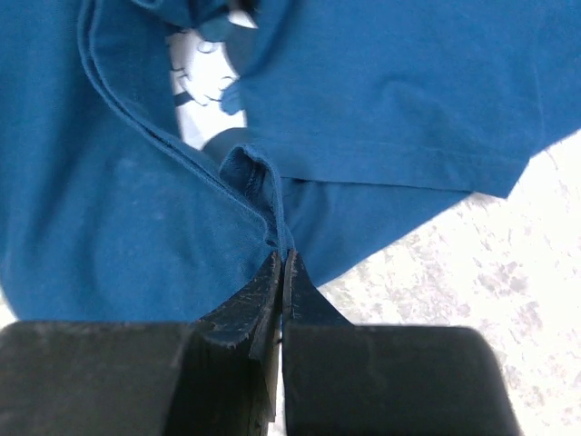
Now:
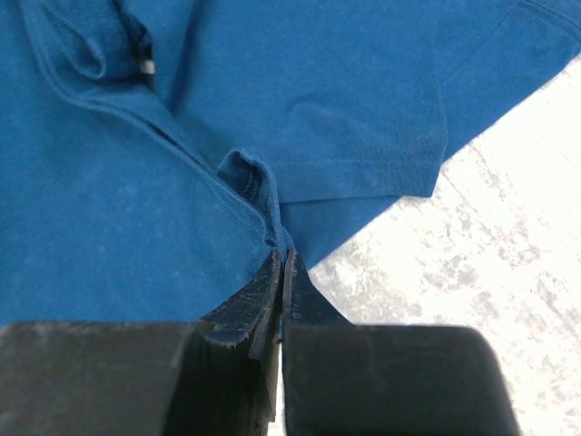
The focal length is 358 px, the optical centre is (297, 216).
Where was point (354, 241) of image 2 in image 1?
[417, 233]
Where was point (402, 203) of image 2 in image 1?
[470, 200]
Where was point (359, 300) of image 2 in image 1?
[411, 293]
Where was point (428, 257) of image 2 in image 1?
[486, 259]
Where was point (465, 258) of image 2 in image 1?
[521, 265]
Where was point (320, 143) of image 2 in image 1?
[407, 127]
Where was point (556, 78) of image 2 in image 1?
out of view
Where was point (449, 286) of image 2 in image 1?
[501, 291]
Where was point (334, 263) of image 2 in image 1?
[393, 253]
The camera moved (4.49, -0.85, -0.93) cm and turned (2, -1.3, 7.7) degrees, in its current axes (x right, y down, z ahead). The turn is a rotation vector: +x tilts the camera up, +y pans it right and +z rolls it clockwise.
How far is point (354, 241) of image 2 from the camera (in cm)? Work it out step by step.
Same point in image 1: (417, 233)
Lens distortion: small
Without the rotation = (417, 233) rotated by (-2, 1.3, -7.7) degrees = (428, 229)
Parallax in x = 428 − 354 = 74 px
Pixels from centre = 428 − 297 = 131 px
Depth = (focal length × move right − pixels from centre × move ahead) / parallax = (358 × 4.49 − 131 × (-0.93)) / 74 = (1607.42 − (-121.83)) / 74 = 1729.25 / 74 = 23.4 cm
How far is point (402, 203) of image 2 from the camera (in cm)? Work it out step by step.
Same point in image 1: (470, 200)
Lens distortion: small
Without the rotation = (470, 200) rotated by (-2, 1.3, -7.7) degrees = (477, 189)
Parallax in x = 477 − 402 = 75 px
Pixels from centre = 477 − 297 = 180 px
Depth = (focal length × move right − pixels from centre × move ahead) / parallax = (358 × 4.49 − 180 × (-0.93)) / 75 = (1607.42 − (-167.4)) / 75 = 1774.82 / 75 = 23.7 cm
